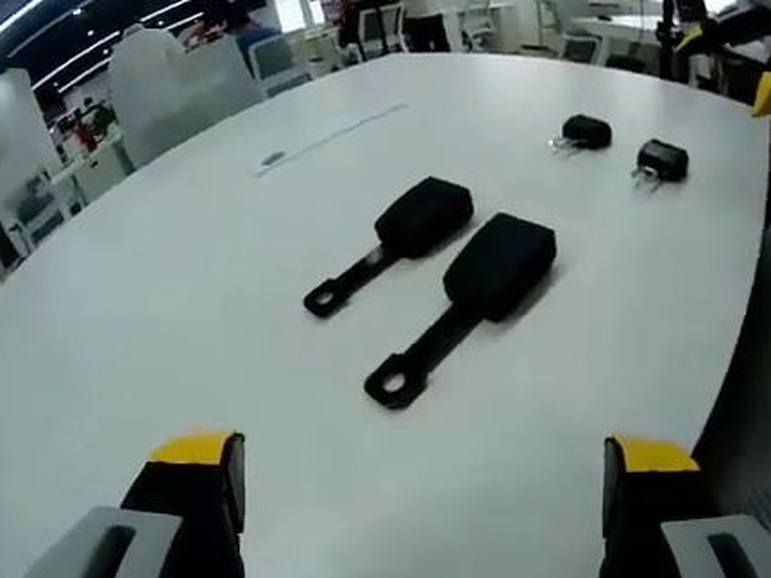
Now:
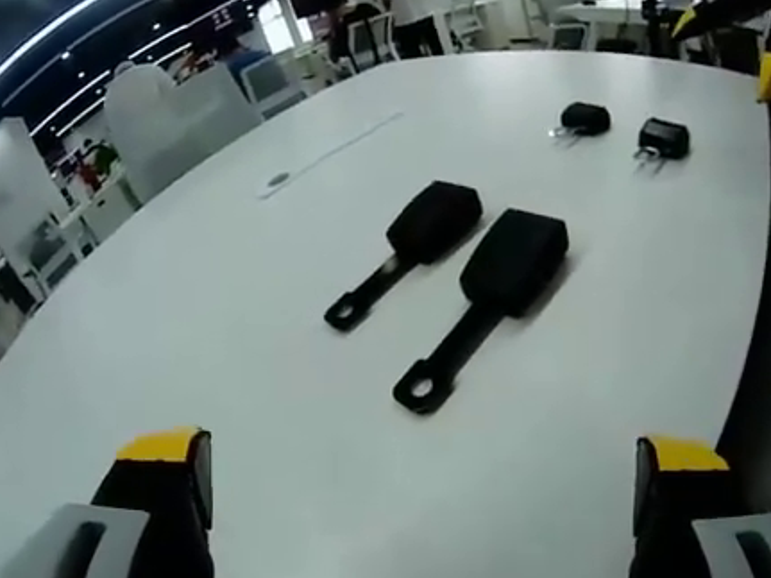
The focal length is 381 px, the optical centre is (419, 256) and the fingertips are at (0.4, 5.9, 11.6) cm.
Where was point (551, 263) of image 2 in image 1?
[537, 271]
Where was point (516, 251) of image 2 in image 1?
[502, 256]
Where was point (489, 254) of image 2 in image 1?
[474, 256]
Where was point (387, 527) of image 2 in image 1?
[353, 518]
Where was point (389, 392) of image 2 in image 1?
[360, 385]
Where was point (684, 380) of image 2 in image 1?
[661, 393]
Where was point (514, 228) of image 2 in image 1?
[502, 232]
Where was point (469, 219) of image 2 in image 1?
[459, 218]
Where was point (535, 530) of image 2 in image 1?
[502, 530]
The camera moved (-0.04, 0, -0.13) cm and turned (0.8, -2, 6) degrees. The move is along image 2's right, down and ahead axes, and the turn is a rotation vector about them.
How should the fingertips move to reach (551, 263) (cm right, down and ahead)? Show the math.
In image 1: (537, 271)
Lens distortion: small
Without the rotation = (537, 271) rotated by (-0.8, 2, -6) degrees = (553, 263)
Shift in x = 553 − 551 = 2 px, too small to triangulate
Depth ≈ 23.7 cm
Right of the camera ≈ 8.6 cm
Down from the camera ≈ 0.5 cm
From the fingertips = (right, down, depth) − fingertips = (8.6, 0.5, 23.7) − (0.4, 5.9, 11.6) = (8.2, -5.4, 12.1) cm
Between the fingers? no
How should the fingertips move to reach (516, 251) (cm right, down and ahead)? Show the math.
In image 1: (502, 256)
Lens distortion: small
Without the rotation = (502, 256) rotated by (-0.8, 2, -6) degrees = (516, 252)
Shift in y = 252 − 251 = 1 px, too small to triangulate
Depth ≈ 23.3 cm
Right of the camera ≈ 6.1 cm
Down from the camera ≈ -0.3 cm
From the fingertips = (right, down, depth) − fingertips = (6.1, -0.3, 23.3) − (0.4, 5.9, 11.6) = (5.7, -6.2, 11.7) cm
Between the fingers? no
